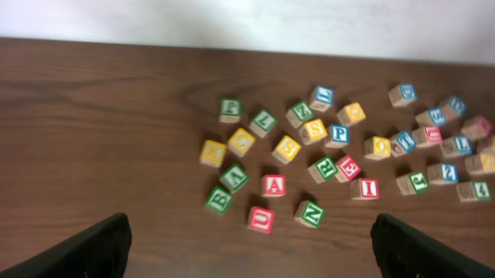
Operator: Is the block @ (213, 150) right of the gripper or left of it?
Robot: left
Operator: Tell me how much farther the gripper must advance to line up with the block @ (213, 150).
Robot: 255mm
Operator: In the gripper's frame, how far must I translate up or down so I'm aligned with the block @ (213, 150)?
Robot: down by 105mm
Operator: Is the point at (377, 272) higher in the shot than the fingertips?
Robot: no
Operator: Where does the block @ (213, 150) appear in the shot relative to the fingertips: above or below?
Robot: above
